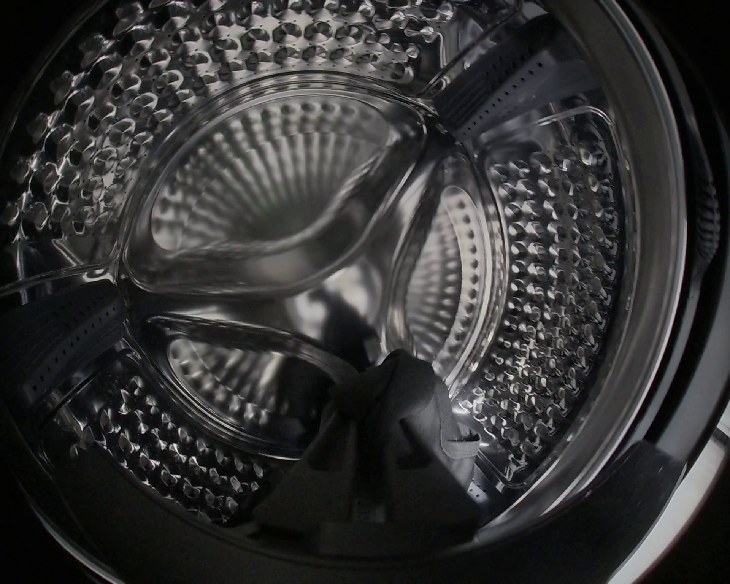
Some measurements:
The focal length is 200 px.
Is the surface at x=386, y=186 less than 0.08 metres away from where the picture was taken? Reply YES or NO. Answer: NO
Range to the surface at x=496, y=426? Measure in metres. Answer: roughly 0.209 metres
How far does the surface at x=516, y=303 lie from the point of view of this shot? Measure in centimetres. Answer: roughly 24.6 centimetres
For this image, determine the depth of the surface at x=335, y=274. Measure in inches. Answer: roughly 7.0 inches
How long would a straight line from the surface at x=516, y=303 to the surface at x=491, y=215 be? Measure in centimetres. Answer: roughly 13.4 centimetres
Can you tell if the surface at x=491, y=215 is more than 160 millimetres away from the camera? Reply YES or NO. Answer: YES
